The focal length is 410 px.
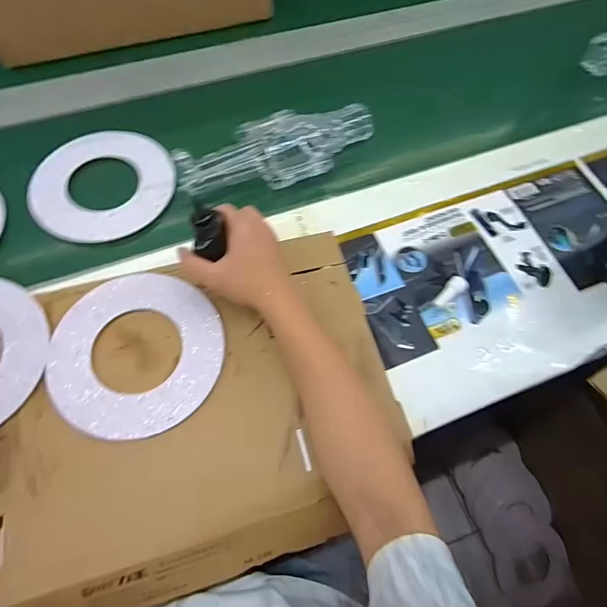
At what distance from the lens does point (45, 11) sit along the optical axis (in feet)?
2.215

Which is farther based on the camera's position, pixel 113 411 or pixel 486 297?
pixel 486 297

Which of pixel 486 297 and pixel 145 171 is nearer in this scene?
pixel 486 297

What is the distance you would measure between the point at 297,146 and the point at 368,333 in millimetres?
285

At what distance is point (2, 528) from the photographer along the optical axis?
15.92 inches

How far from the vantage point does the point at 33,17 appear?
26.33 inches

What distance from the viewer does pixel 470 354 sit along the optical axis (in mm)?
519

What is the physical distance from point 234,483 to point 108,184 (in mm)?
441

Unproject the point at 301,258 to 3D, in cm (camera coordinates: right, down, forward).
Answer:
(-0.3, -5.9, 54.2)

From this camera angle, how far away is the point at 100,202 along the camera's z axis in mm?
576

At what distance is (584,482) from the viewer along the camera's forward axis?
2.958ft

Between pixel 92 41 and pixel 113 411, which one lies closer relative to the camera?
pixel 113 411

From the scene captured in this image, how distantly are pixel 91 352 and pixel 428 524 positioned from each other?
1.306 ft

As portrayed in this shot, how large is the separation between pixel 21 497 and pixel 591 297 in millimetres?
714

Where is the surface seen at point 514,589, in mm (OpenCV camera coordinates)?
(519, 705, 1019)

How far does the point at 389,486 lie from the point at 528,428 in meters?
0.820

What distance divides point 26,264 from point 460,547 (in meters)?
1.161

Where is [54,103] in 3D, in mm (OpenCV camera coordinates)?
(-467, -375, 772)

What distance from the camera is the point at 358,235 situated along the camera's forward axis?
22.72 inches

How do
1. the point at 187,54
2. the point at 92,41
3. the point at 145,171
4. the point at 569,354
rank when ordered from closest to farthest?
the point at 569,354
the point at 145,171
the point at 92,41
the point at 187,54

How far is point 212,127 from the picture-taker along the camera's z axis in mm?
868

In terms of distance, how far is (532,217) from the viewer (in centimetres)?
61.0

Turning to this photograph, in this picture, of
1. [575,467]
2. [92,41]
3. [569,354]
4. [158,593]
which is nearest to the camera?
[158,593]
